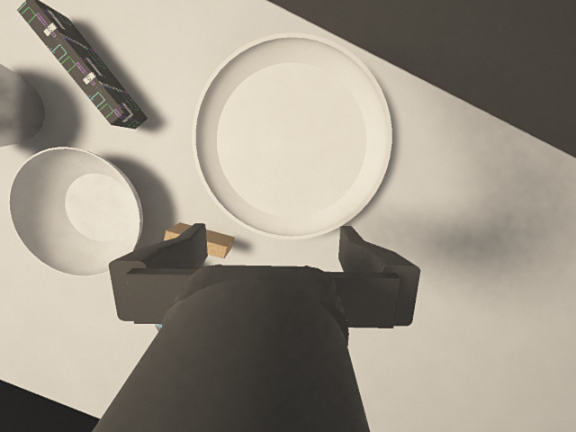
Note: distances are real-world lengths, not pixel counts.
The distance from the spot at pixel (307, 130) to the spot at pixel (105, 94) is 245 mm.
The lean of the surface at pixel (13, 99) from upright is 5°.
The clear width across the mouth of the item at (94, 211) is 167 mm.
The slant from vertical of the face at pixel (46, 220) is 41°.
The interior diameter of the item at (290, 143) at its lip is 247 mm.
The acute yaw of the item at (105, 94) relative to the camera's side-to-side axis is 54°.
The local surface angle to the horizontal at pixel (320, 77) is 0°.
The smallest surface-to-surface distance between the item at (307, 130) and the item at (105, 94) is 70 mm.
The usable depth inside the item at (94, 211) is 49 mm.
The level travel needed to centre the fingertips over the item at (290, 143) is 69 mm.
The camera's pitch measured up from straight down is 12°.
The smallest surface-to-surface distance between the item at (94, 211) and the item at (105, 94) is 42 mm.
